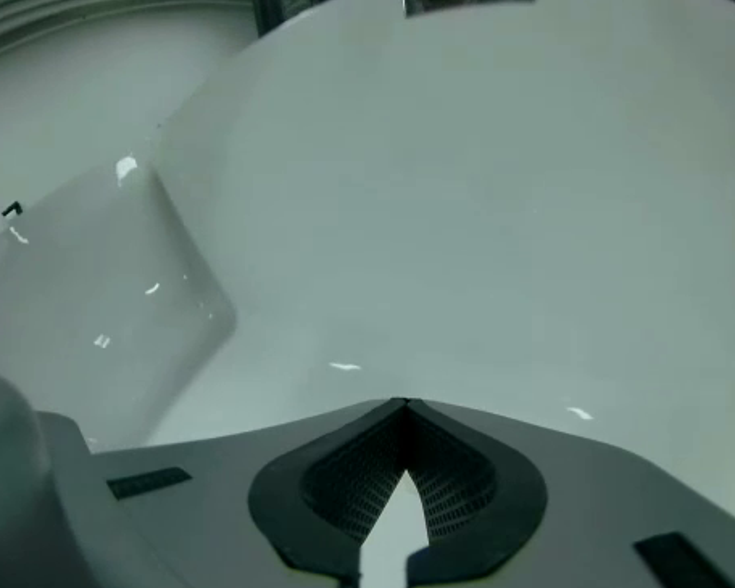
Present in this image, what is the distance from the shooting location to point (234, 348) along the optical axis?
483mm

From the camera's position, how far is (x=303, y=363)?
1.432 ft

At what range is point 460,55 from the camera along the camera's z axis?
0.135m

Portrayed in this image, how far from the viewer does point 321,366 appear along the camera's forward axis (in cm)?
42.9

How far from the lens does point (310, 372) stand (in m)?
0.435

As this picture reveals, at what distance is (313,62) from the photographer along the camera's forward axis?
19.2 cm

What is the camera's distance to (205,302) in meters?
0.510
